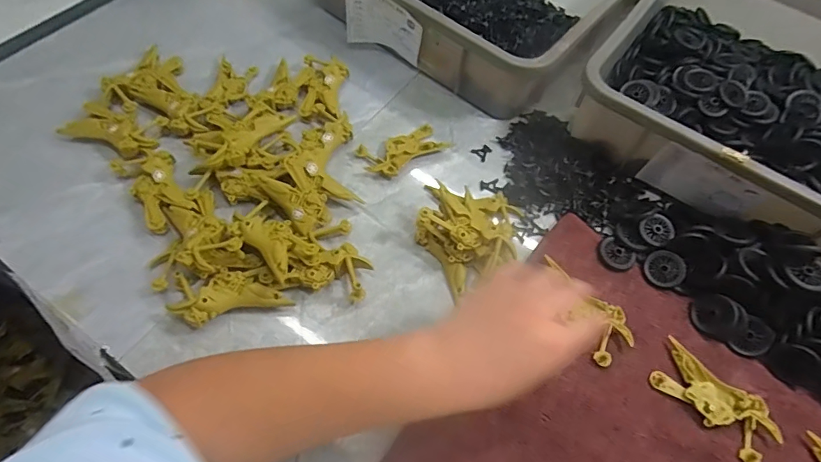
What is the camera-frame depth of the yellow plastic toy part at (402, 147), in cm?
51.9
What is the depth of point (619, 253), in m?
0.464
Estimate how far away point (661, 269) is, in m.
0.453
